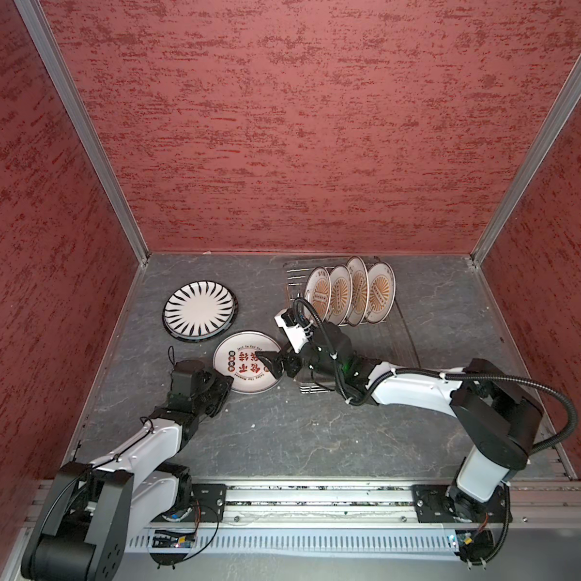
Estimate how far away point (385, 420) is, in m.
0.877
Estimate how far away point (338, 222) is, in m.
1.171
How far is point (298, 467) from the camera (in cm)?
80.4
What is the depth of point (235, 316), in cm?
106.1
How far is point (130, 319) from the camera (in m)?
1.081
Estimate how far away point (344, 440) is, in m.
0.840
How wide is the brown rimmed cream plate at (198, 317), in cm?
22.7
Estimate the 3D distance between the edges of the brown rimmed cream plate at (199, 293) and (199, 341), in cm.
16.4
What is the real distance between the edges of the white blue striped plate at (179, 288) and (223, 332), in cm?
22.1
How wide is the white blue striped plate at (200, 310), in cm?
21.5
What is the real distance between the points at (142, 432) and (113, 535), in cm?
16.8
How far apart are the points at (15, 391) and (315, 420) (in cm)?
64.7
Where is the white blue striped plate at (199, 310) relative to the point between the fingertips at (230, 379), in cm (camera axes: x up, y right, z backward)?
17.0, -12.3, -15.3
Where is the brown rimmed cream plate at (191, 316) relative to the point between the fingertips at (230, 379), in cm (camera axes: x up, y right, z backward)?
15.2, -14.2, -13.1
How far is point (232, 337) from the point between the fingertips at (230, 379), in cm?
12.9
